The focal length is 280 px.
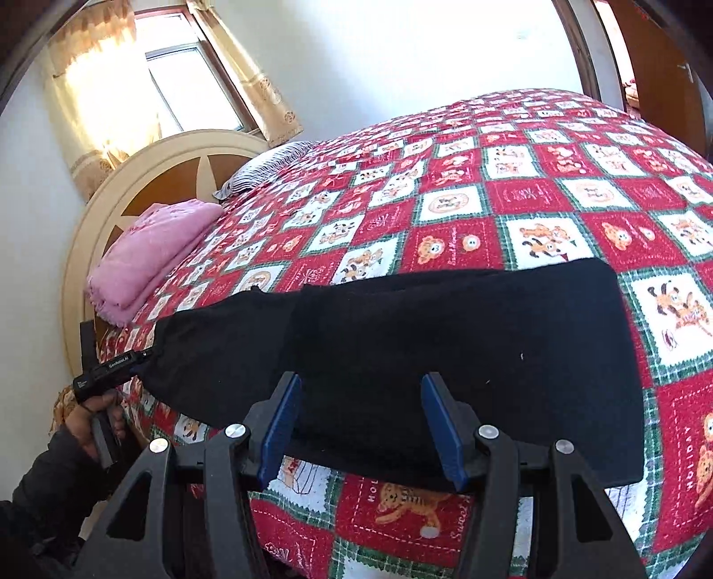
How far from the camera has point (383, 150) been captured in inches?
25.96

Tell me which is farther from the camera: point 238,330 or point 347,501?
point 238,330

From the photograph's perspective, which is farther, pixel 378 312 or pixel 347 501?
pixel 378 312

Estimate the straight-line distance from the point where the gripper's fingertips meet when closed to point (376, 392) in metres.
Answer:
0.046

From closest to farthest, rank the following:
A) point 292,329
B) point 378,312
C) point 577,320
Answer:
point 577,320 → point 378,312 → point 292,329

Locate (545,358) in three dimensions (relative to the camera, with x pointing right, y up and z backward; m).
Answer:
(0.106, -0.030, -0.129)

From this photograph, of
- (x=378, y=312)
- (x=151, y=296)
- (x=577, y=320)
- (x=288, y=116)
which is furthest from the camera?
(x=288, y=116)

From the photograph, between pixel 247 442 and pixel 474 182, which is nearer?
pixel 247 442

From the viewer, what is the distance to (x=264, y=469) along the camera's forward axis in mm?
65

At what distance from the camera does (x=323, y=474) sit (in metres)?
0.159

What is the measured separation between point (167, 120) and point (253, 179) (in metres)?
0.825

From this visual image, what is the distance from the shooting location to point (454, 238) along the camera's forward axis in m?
0.250

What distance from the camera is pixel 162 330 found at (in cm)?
37.4

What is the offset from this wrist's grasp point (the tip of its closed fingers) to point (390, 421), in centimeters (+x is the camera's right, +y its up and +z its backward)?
(1.8, -3.2, -2.5)

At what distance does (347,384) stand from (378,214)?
10.58 inches

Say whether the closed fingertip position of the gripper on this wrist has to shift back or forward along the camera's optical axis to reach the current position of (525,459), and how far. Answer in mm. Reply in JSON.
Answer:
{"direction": "back", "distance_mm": 66}

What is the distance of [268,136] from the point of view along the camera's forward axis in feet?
5.236

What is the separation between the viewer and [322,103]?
193.3cm

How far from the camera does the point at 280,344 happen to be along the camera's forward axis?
0.240 metres

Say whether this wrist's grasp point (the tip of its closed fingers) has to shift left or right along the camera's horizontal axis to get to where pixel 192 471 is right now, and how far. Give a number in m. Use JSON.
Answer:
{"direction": "left", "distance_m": 0.051}

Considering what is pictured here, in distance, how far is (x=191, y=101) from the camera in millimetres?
1177

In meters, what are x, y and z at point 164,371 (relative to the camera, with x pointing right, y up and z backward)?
(-0.280, -0.093, -0.312)

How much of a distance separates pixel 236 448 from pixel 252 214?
2.547 ft

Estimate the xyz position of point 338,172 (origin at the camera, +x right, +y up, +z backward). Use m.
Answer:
(-0.054, 0.336, -0.630)

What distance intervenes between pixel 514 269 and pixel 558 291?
1.85 inches

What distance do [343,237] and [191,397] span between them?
280 millimetres

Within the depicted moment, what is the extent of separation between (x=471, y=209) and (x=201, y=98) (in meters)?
2.044
